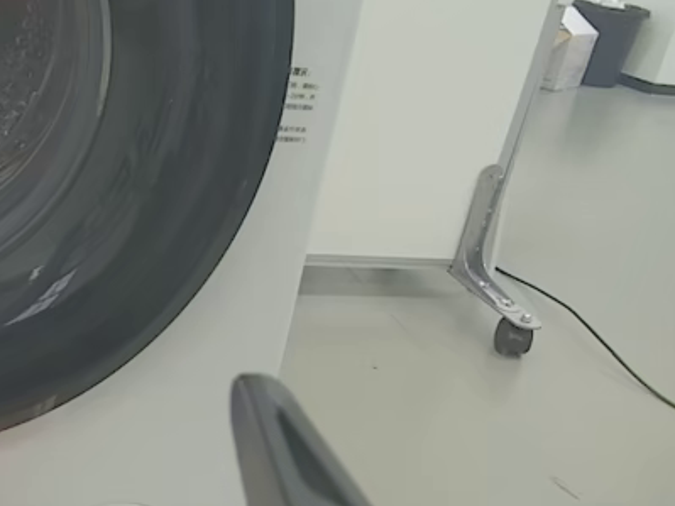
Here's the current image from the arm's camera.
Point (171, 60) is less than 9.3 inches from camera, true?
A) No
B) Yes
A)
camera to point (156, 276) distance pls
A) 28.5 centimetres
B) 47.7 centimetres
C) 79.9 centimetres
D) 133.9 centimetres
B)
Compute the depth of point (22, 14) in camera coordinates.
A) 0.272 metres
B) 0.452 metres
B)
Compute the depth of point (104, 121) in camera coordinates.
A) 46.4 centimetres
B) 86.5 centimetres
A)
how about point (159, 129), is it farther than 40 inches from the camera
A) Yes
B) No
B)
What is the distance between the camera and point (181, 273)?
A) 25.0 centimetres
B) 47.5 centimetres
B)
